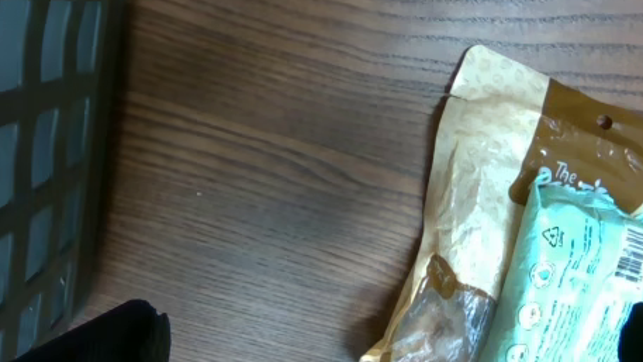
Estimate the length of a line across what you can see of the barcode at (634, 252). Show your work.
Actual size ≈ 2.3 cm
Edge pixels: (627, 279), (640, 231)
Size in the image = √((640 − 627)² + (279 − 231)²) = 50 px
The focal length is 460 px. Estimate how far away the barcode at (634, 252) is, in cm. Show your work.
Depth = focal length × actual size ÷ size in the image = 460 × 2.3 ÷ 50 = 21.2 cm
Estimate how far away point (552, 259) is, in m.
0.201
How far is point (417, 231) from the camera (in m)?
0.245
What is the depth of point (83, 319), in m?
0.256
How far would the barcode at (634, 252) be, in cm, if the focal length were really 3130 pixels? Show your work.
Depth = focal length × actual size ÷ size in the image = 3130 × 2.3 ÷ 50 = 144.0 cm
